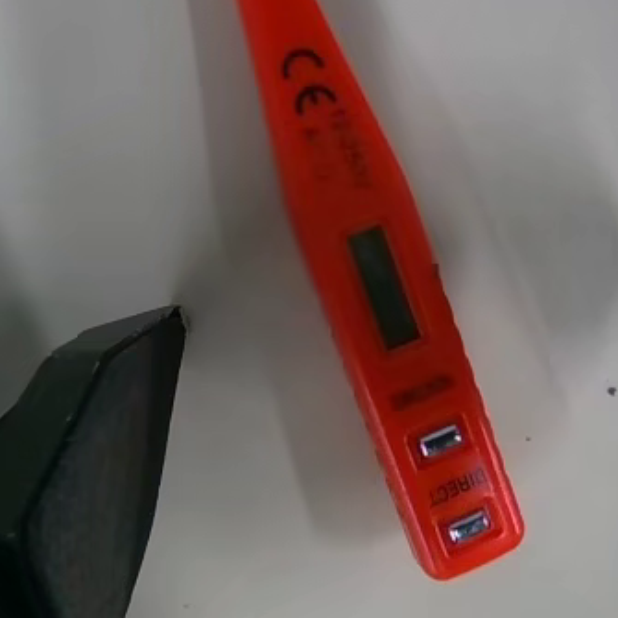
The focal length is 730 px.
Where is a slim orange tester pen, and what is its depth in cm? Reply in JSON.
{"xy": [369, 270], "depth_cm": 9.8}
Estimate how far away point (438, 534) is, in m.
0.101
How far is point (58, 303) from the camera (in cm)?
9.8
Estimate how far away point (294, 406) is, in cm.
10.7
